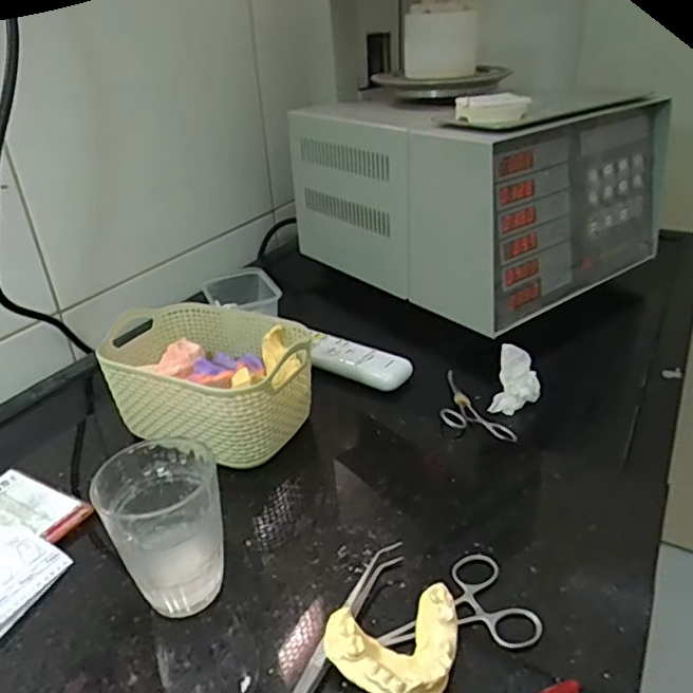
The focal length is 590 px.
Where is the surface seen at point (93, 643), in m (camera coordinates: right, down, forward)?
(-0.149, 0.175, 0.349)

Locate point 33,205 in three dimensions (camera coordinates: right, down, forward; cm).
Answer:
(-32.2, -14.5, 61.0)

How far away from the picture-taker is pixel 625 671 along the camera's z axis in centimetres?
31.4

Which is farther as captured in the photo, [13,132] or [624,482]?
[13,132]

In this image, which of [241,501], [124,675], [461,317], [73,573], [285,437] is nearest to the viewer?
[124,675]

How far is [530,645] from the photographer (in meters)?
0.33

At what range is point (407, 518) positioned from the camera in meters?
0.42

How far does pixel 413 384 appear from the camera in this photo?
60.7 cm

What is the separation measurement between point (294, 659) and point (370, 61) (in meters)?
0.77

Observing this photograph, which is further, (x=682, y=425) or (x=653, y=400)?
(x=682, y=425)

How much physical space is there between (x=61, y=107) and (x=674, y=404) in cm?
67.0

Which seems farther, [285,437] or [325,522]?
[285,437]

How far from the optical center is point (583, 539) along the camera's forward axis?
393mm

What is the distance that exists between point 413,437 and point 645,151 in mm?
515

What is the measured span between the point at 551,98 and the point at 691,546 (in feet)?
3.36

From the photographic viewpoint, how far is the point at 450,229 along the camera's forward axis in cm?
61.1

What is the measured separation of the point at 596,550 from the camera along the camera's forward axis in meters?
0.38

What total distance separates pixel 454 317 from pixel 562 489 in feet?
0.87

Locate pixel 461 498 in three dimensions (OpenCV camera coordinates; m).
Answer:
(0.083, 0.110, 0.430)

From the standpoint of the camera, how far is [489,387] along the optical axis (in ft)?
1.97

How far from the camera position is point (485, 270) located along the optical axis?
596 mm

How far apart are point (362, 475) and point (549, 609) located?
0.16 meters

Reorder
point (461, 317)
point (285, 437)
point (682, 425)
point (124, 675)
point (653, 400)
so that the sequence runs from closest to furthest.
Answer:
point (124, 675) < point (285, 437) < point (653, 400) < point (461, 317) < point (682, 425)
